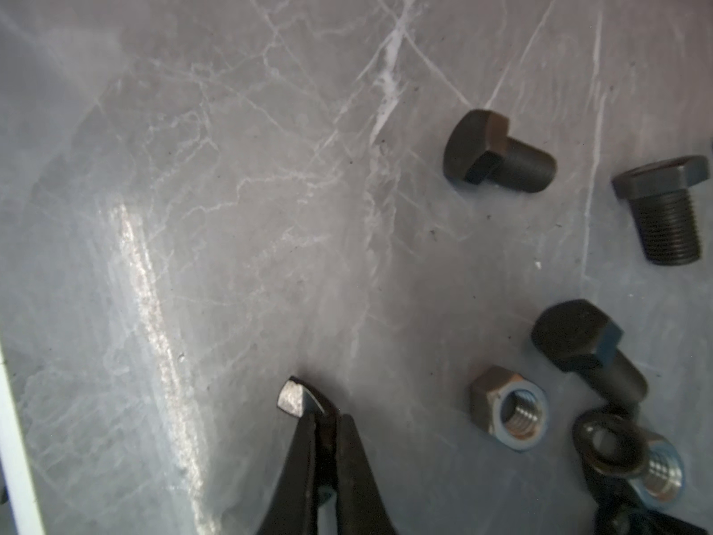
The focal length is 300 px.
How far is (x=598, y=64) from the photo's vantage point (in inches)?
6.12

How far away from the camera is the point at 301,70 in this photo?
0.12m

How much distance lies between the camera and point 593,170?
0.15 meters

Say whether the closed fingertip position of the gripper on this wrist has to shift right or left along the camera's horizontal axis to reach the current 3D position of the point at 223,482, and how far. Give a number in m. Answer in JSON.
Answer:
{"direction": "left", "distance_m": 0.036}

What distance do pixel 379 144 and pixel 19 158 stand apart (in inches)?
5.20

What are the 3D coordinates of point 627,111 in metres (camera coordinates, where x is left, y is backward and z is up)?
(-0.129, -0.157, 0.071)

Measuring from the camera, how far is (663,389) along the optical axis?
14.9 cm

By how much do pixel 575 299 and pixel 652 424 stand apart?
0.225 ft

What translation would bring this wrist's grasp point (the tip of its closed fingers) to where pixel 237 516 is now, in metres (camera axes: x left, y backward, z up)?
(0.030, -0.007, -0.033)

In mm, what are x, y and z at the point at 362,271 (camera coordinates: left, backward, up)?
(-1, -120, -1)

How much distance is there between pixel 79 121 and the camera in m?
0.10

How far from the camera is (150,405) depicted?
98mm

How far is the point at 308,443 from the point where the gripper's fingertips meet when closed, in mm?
17

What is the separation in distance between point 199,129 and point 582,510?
8.24 inches

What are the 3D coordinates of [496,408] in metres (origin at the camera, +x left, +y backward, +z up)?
(-0.050, -0.115, -0.047)

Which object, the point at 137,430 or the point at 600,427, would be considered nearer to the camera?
the point at 137,430

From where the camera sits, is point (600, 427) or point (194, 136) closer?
point (194, 136)

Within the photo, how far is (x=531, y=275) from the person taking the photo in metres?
0.14

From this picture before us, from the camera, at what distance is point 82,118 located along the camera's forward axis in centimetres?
9.8

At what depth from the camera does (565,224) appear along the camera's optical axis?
0.471 feet

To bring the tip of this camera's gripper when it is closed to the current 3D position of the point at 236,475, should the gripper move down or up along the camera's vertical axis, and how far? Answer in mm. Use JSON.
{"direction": "down", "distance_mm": 20}

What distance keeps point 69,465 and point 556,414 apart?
7.16 inches

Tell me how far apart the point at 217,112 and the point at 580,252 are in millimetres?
164

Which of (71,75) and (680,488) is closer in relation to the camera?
(71,75)

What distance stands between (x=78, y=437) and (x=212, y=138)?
10.7 cm
